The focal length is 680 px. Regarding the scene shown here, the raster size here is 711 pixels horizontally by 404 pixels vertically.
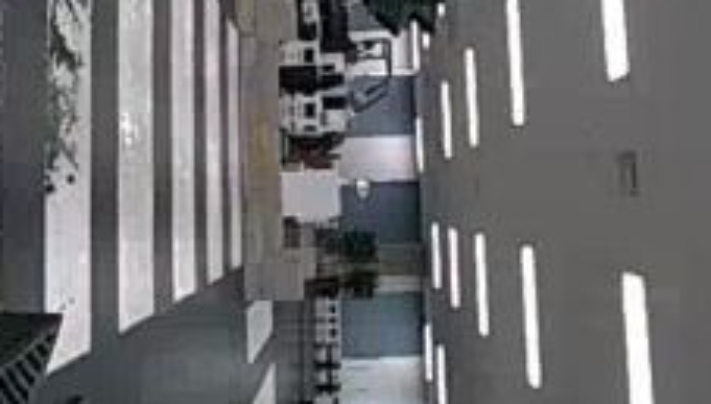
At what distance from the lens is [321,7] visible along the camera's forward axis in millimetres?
9442

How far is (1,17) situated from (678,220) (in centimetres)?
319.2

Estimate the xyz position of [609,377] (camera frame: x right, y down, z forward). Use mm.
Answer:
(1613, 1113, 4634)

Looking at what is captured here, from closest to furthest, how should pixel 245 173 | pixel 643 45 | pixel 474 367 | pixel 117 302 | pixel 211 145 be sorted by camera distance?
1. pixel 117 302
2. pixel 643 45
3. pixel 211 145
4. pixel 245 173
5. pixel 474 367

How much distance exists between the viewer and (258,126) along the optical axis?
7.28 metres

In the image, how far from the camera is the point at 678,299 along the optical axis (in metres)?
3.61

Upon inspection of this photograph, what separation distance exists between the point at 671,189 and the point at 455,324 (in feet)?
24.86

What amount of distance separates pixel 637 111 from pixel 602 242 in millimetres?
1032

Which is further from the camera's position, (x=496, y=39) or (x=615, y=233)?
(x=496, y=39)

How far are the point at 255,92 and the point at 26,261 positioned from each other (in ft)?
16.82

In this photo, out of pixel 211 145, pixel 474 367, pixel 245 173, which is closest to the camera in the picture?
pixel 211 145

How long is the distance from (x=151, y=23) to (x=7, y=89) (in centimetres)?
163.0

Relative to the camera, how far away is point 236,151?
610.3cm

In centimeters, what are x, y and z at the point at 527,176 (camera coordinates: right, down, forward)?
(156.0, -24.6, 639.4)

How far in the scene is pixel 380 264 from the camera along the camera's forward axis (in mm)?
14164

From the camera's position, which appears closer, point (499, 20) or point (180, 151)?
point (180, 151)

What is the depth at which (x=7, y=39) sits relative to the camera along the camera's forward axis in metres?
2.03

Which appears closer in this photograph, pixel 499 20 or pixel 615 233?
pixel 615 233

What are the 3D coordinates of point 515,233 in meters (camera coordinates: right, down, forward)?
(1.561, 0.292, 6.956)

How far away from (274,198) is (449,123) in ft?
12.83

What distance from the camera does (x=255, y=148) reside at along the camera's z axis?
7.08 metres

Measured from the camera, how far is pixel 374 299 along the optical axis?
14230mm

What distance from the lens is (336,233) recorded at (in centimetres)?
1428.0
